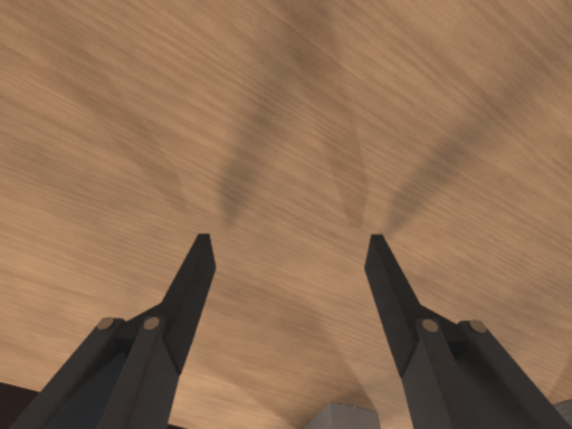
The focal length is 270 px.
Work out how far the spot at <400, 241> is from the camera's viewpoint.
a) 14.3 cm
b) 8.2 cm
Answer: a
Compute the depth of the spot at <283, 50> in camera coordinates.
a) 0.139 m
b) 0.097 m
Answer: b
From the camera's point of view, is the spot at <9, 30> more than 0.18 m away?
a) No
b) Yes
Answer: a
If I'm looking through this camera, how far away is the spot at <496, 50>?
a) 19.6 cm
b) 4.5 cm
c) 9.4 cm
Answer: c
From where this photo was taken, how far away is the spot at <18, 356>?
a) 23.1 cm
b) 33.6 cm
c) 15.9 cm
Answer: a
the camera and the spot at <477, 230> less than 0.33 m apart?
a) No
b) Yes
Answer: b
